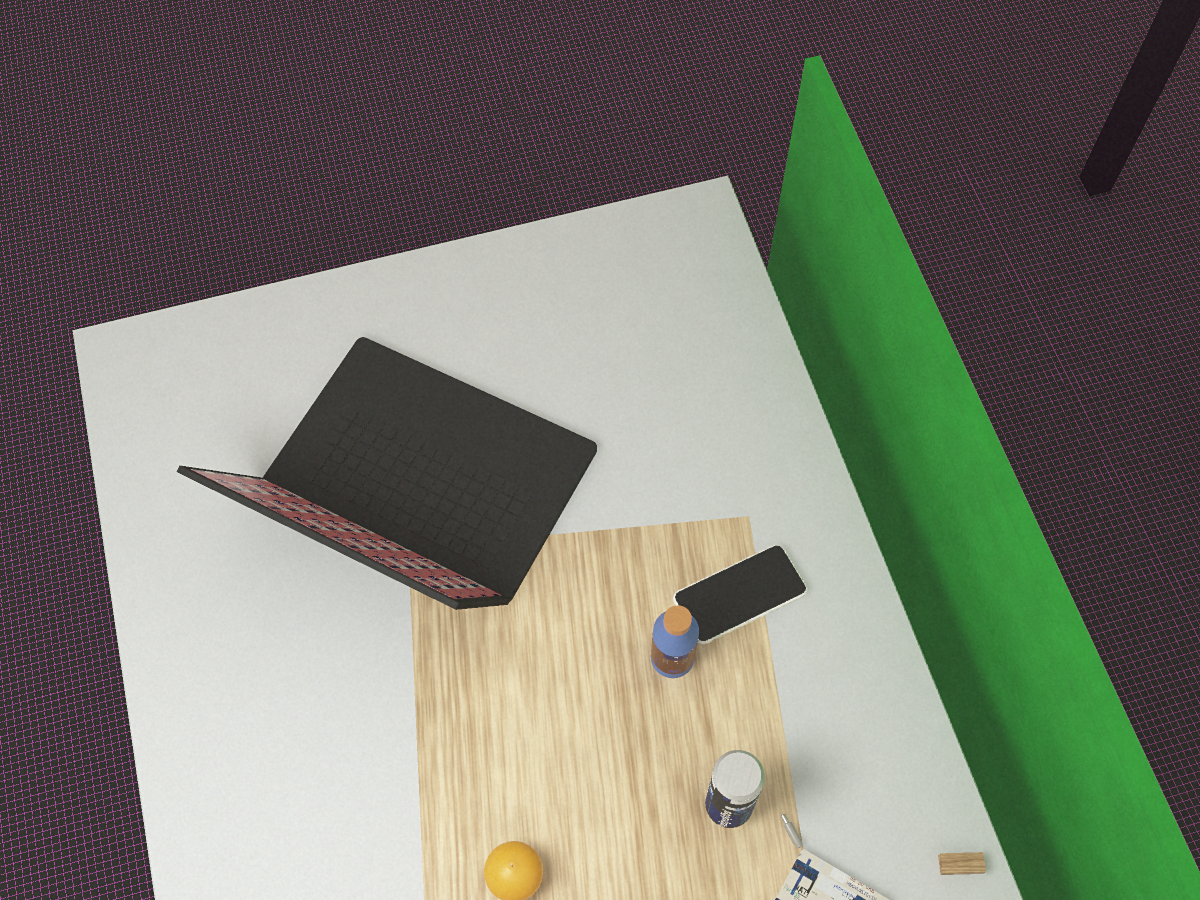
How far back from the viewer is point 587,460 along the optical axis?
5.835 ft

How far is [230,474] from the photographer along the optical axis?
5.480ft

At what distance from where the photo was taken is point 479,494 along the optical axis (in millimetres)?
1758

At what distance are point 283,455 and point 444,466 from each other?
0.655 ft

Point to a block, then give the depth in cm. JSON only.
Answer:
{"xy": [961, 863], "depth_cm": 156.0}

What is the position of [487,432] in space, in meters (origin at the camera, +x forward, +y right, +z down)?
(1.796, -0.140, -0.022)

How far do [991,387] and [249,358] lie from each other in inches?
55.21

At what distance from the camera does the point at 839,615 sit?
1.700 m

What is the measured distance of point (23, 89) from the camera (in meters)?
2.959

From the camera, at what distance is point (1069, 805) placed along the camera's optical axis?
160.2 centimetres

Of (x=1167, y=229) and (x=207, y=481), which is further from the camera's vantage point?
(x=1167, y=229)

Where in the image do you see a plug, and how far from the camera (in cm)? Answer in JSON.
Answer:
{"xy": [792, 832], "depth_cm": 157.6}

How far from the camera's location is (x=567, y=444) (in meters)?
1.788

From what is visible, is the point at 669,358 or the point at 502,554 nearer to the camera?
the point at 502,554

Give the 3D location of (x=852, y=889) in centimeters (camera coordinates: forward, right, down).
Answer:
(154.7, 27.0, 47.0)

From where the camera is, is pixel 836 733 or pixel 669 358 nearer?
pixel 836 733

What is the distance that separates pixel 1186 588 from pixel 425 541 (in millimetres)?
1417

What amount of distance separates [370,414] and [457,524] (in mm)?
190

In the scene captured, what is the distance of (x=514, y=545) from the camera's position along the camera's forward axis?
5.667ft
